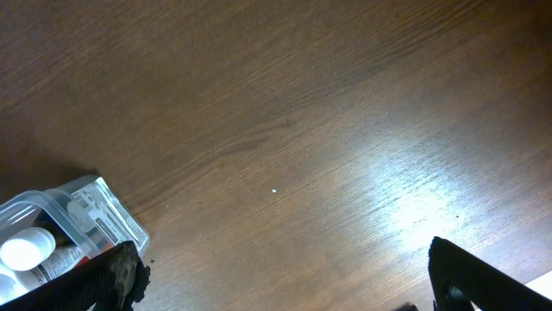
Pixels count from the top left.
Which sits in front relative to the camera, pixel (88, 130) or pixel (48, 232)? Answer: Pixel (48, 232).
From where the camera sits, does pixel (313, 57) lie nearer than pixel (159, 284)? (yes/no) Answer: Yes.
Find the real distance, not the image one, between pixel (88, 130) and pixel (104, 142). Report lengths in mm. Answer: About 22 mm.
